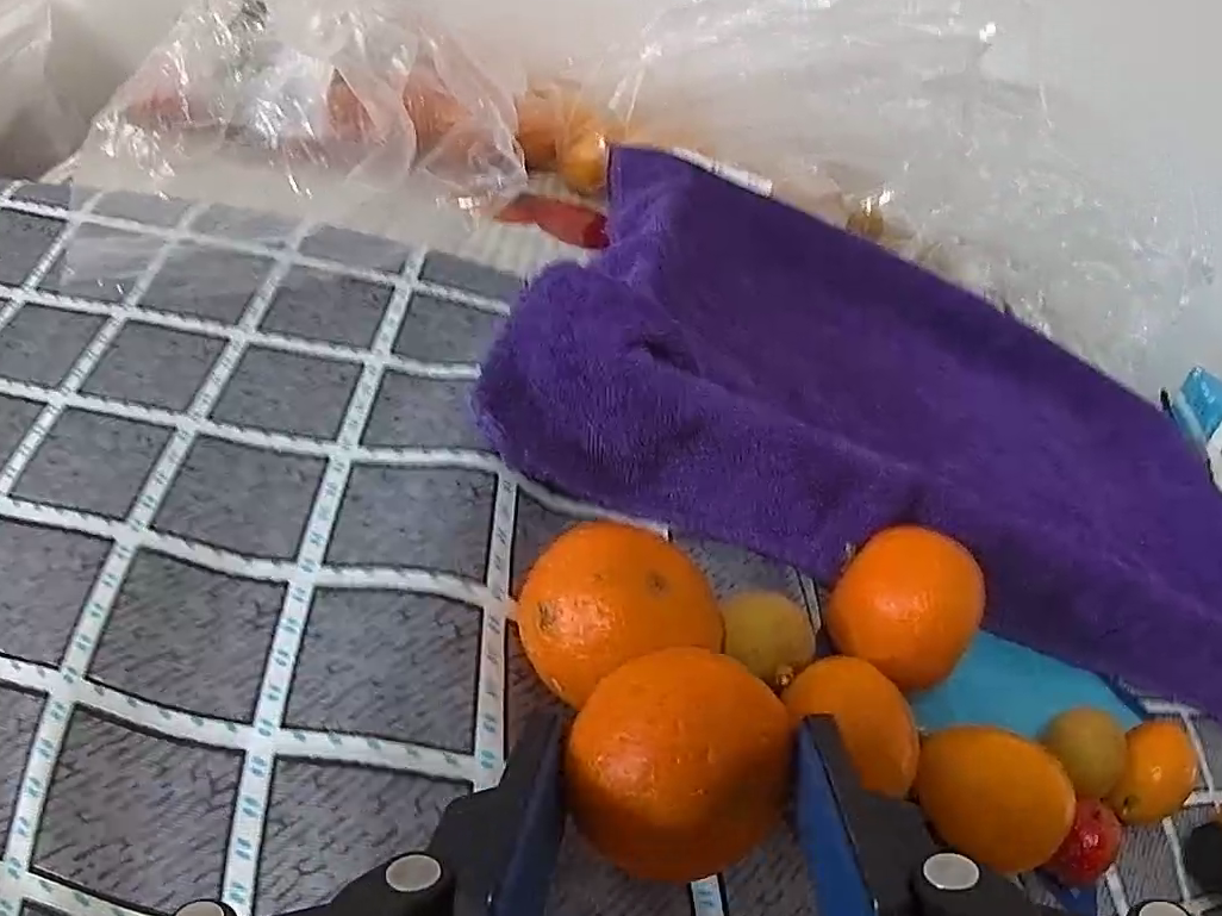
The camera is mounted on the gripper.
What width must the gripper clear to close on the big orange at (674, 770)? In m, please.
around 0.035m
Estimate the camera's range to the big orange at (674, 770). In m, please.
around 0.102m
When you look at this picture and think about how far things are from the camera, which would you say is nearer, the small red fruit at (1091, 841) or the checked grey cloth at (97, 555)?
the checked grey cloth
